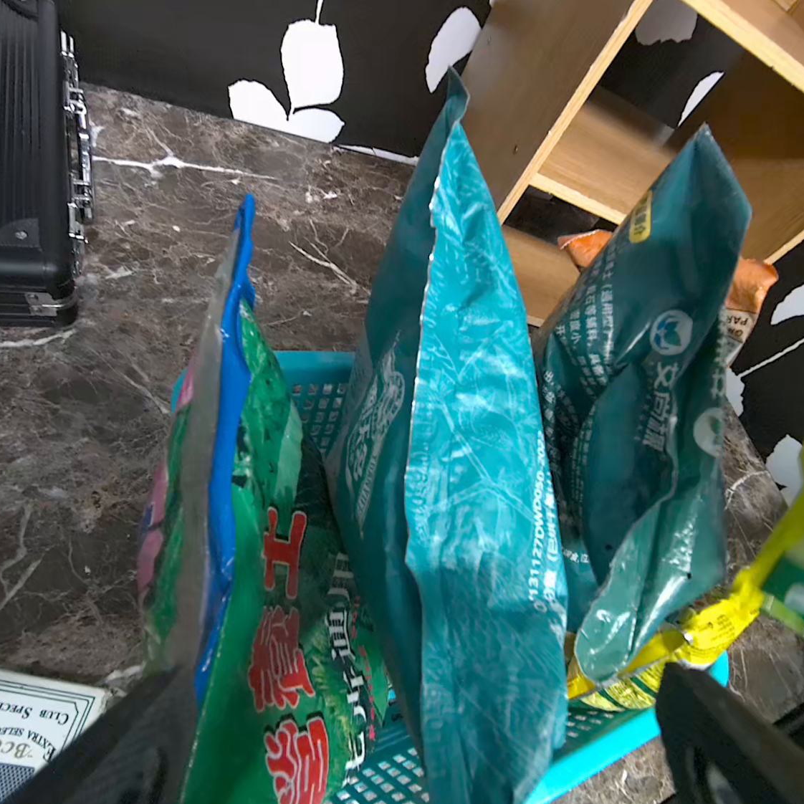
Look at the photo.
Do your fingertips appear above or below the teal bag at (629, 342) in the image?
below
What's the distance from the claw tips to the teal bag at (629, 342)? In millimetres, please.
169 mm
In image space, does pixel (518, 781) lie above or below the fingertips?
below
